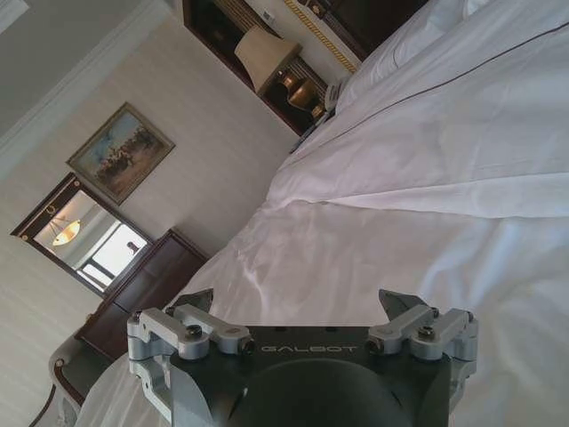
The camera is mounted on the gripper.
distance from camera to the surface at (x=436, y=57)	56 centimeters
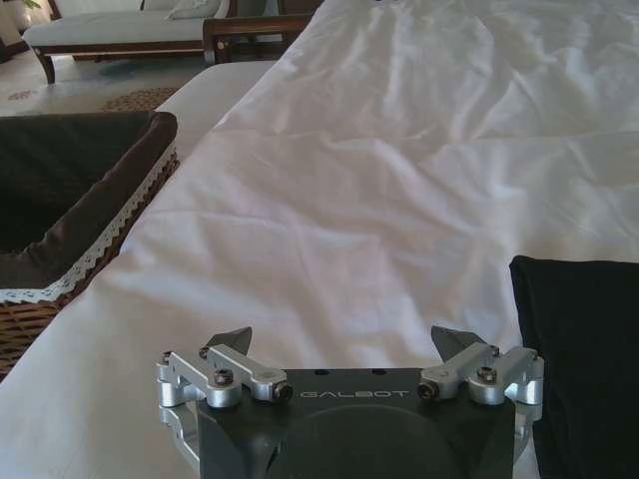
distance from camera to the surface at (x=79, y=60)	339 centimeters
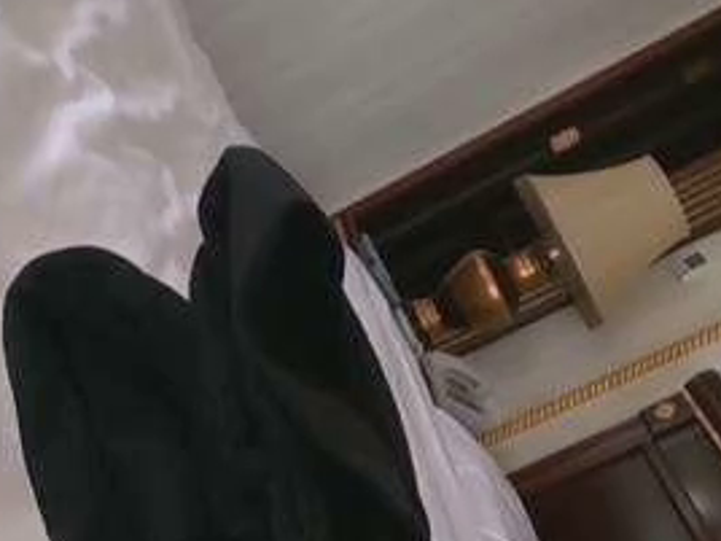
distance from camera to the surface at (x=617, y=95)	377 centimeters
